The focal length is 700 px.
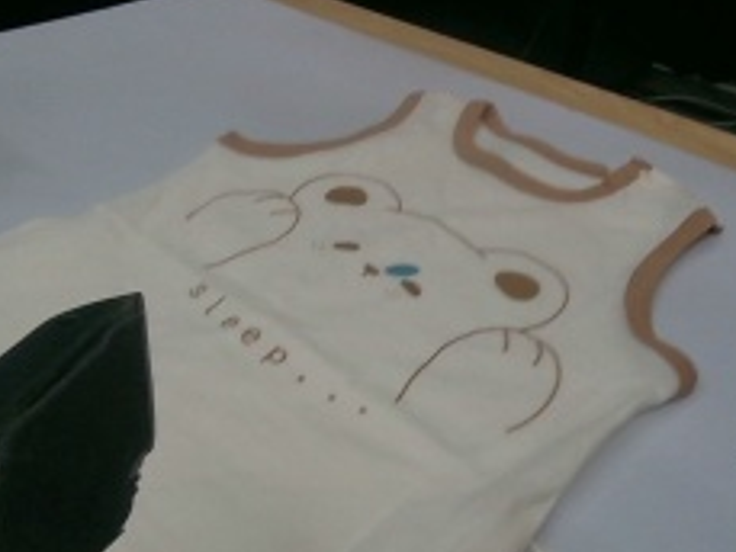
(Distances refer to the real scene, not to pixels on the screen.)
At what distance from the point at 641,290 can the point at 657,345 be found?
1.52 inches

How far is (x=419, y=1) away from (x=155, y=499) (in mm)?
1574

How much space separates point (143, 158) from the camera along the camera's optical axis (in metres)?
0.410

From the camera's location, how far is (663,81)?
82.71 inches

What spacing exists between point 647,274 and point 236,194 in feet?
0.701

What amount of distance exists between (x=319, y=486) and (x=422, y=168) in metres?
0.226

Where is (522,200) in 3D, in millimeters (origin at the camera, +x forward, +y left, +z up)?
(380, -84, 41)

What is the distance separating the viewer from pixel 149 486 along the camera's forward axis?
22.9 cm

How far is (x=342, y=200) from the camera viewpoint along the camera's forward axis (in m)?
0.376

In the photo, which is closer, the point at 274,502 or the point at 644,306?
the point at 274,502

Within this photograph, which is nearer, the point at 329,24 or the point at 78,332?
the point at 78,332

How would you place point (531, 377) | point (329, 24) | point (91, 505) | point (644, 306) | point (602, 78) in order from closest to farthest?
1. point (91, 505)
2. point (531, 377)
3. point (644, 306)
4. point (329, 24)
5. point (602, 78)

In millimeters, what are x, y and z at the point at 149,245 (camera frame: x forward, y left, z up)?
(337, 104, 15)

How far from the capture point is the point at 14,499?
0.059 metres

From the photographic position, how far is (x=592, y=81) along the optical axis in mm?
1778

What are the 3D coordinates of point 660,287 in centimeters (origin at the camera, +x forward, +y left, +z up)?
(32.3, -13.7, -0.5)

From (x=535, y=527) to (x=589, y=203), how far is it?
8.33 inches

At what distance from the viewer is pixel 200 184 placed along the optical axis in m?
0.385

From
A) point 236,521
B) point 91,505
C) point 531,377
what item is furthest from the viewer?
point 531,377

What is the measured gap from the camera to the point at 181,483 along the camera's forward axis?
0.231m

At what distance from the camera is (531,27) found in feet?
5.311

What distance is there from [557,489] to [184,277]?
0.606 ft

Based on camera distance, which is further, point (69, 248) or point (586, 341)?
point (69, 248)
